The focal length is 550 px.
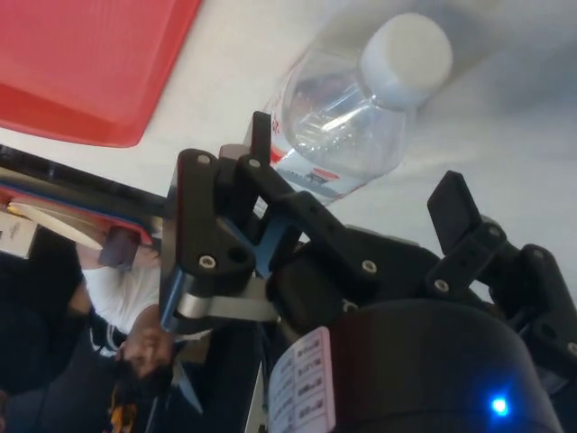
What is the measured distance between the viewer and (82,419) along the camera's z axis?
357.8 centimetres

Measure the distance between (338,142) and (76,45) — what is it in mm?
192

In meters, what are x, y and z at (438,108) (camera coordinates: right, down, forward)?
(0.082, -0.065, 0.306)

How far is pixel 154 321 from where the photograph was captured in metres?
1.868

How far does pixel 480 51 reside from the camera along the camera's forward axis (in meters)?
0.248

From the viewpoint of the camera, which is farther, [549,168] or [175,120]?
[175,120]

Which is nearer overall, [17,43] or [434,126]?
[434,126]

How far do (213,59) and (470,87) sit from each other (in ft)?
0.468

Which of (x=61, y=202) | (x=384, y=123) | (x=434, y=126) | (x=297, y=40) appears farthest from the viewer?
(x=61, y=202)

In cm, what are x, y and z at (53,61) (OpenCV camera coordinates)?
(-15.9, -11.1, 37.3)

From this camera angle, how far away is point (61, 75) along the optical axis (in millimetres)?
392

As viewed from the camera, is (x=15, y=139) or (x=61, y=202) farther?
(x=61, y=202)

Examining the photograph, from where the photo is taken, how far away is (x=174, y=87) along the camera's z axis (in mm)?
367

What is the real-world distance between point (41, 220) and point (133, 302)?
2.227 ft

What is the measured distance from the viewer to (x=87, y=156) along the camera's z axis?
59.0 centimetres

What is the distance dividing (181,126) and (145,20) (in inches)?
5.80

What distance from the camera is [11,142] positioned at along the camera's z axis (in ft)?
2.027

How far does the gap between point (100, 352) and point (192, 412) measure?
1.488 meters

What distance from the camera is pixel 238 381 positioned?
3038 millimetres

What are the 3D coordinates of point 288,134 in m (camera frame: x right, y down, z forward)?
(-0.001, -0.044, 0.264)

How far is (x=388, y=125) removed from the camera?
241mm

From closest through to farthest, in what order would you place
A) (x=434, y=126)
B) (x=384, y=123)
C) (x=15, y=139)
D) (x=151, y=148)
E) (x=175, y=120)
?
(x=384, y=123), (x=434, y=126), (x=175, y=120), (x=151, y=148), (x=15, y=139)

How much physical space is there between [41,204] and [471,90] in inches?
43.49
